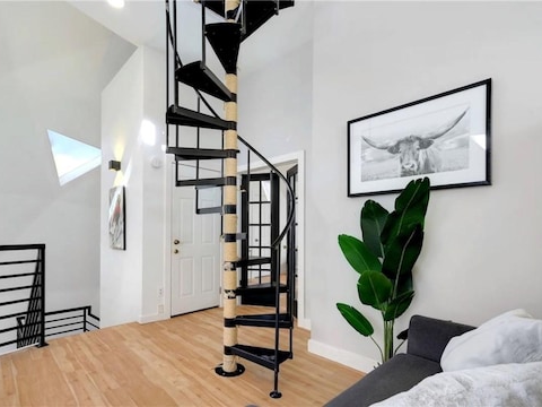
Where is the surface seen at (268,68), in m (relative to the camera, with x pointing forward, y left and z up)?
(4.14, 0.05, 1.80)

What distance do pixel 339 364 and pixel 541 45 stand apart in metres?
2.52

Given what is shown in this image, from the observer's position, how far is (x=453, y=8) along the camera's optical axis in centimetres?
218

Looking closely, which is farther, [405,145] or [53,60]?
[53,60]

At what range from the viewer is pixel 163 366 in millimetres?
2485

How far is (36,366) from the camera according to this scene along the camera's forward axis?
7.81ft

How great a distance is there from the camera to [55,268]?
5483mm

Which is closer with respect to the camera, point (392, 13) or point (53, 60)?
point (392, 13)

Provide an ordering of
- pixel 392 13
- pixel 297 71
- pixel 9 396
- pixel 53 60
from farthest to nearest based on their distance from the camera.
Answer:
pixel 53 60, pixel 297 71, pixel 392 13, pixel 9 396

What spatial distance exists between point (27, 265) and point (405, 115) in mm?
6177

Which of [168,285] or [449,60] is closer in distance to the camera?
[449,60]

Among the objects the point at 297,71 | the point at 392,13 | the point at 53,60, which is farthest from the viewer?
the point at 53,60

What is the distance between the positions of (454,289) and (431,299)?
0.16 metres

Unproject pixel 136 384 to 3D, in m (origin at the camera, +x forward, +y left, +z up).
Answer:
(2.19, 0.99, -1.33)

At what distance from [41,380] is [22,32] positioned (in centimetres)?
523

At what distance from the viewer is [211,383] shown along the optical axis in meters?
2.26

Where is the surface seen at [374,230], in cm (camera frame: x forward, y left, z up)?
(219, -70, -18)

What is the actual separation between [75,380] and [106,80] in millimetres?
5501

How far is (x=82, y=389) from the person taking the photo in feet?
6.91

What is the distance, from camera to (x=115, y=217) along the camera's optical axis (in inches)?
168

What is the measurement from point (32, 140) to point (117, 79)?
84.4 inches

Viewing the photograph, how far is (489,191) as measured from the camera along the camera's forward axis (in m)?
2.01

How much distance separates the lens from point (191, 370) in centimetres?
245
